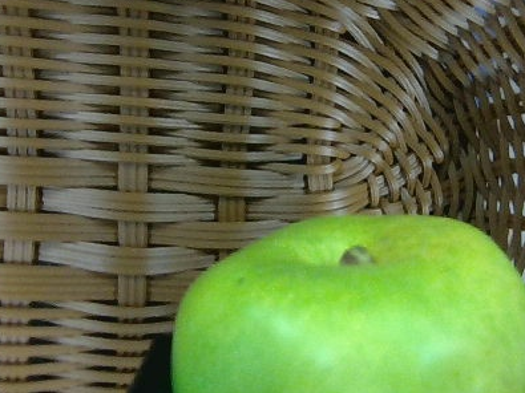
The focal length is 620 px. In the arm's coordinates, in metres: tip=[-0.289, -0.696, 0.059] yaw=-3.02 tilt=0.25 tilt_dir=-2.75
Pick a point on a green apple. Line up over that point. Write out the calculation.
Green apple: pixel (347, 332)
Going straight down, the gripper lands at: (307, 294)
Error right in the image ~ -0.014 m (as if seen from straight overhead; perspective puts the point's pixel right of the landing spot)
Error up in the image ~ 0.024 m (as if seen from straight overhead; perspective puts the point's pixel below the landing spot)
Image right, in the arm's axes = (cos(yaw), sin(yaw)) = (cos(-3.02), sin(-3.02)) = (-0.993, -0.121)
Image up, in the arm's axes = (-sin(yaw), cos(yaw)) = (0.121, -0.993)
Move = error right * image right + error up * image up = -0.014 * (-0.993, -0.121) + 0.024 * (0.121, -0.993) = (0.017, -0.022) m
Target = tip + move = (-0.289, -0.696) + (0.017, -0.022) = (-0.272, -0.718) m
Distance to move = sqrt(0.017**2 + (-0.022)**2) = 0.028 m
Already lined up (within 0.02 m)? 0.028 >= 0.02, so no
